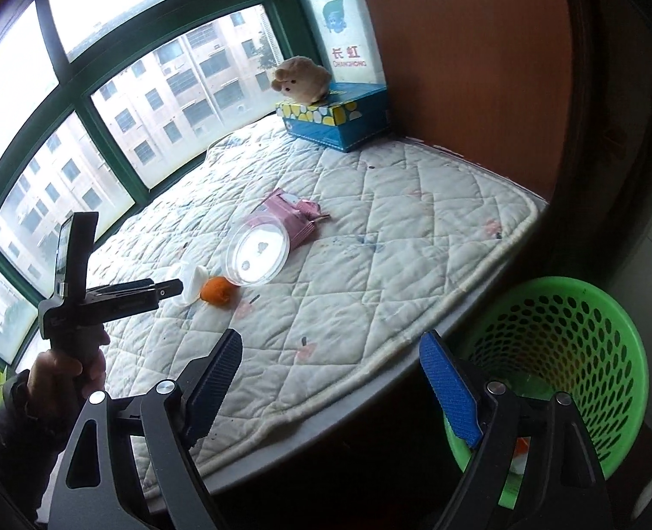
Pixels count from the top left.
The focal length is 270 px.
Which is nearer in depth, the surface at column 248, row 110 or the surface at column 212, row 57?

The surface at column 212, row 57

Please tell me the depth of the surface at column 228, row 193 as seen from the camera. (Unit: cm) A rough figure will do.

47 cm

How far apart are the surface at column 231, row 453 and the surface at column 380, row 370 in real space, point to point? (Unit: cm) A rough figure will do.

16 cm

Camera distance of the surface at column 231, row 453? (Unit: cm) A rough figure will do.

18 cm

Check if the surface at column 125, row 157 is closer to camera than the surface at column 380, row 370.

Nope

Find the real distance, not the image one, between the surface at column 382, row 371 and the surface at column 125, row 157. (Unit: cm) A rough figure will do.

82 cm

